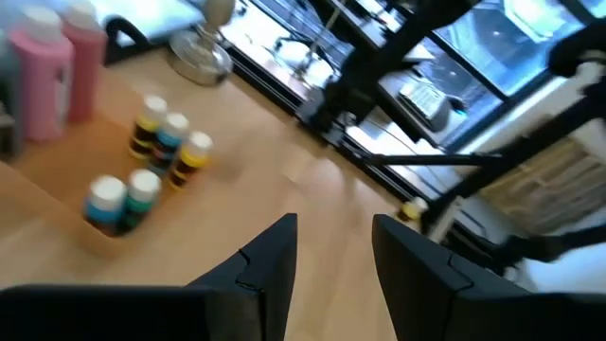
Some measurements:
### In the camera's view, which direction should the gripper travel to reach the red bottle at pixel x=82, y=31, right or left?
Left

### Relative to the red bottle at pixel x=82, y=31, does the gripper go toward or away from it when sliding slightly left in the camera's view?
Toward

